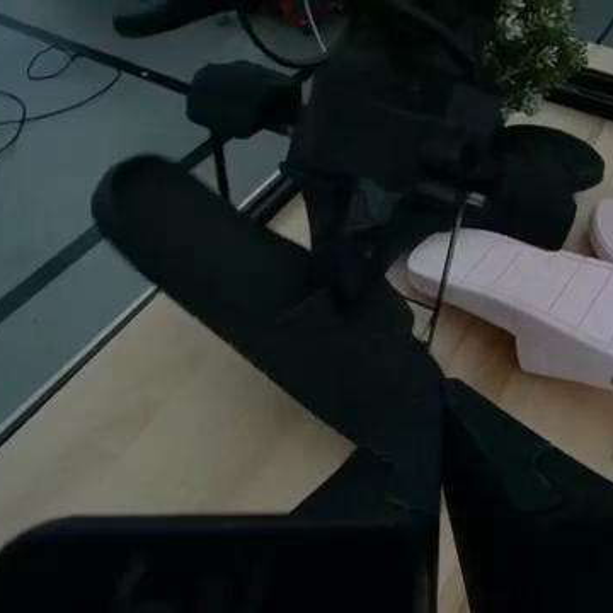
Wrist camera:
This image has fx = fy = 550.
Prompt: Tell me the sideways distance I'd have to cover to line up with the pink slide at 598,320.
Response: right: 143 millimeters

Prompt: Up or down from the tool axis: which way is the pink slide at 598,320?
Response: down

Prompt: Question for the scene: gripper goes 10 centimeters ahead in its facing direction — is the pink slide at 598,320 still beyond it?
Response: yes

